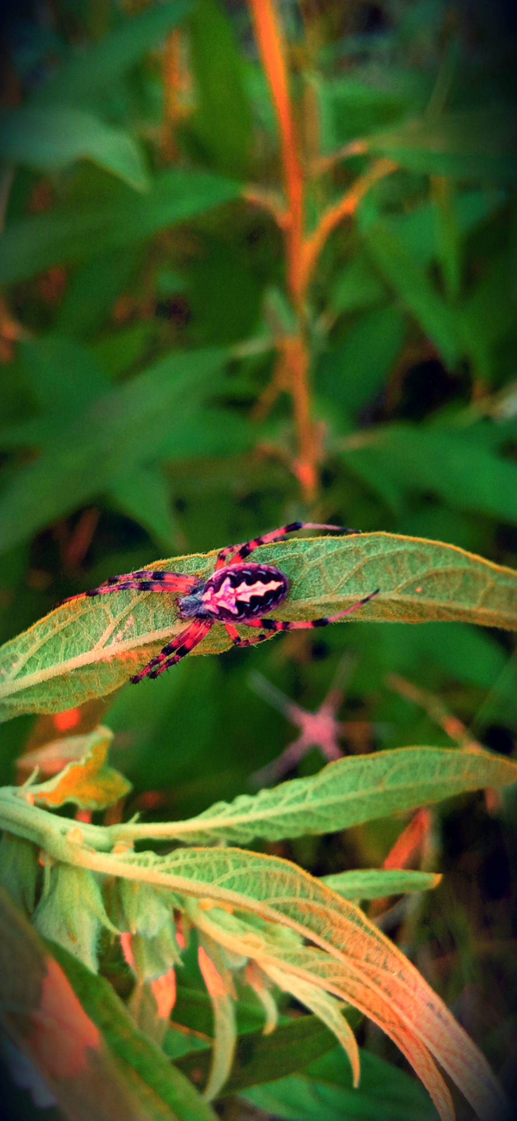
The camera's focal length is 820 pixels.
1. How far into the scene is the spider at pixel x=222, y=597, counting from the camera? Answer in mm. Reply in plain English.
The depth of the spider at pixel x=222, y=597 is 91 millimetres.
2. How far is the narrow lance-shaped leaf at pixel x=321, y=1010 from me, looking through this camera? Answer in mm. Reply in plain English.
The depth of the narrow lance-shaped leaf at pixel x=321, y=1010 is 76 millimetres.
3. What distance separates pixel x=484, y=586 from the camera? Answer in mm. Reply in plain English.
The distance between the lens and pixel x=484, y=586 is 68 millimetres.
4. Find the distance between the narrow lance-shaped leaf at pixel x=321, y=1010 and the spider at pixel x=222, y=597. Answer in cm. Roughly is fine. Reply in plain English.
The distance of the narrow lance-shaped leaf at pixel x=321, y=1010 from the spider at pixel x=222, y=597 is about 4 centimetres.
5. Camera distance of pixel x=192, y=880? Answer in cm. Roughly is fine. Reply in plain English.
From the lens, pixel x=192, y=880 is about 7 centimetres away.
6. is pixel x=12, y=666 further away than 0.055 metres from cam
yep
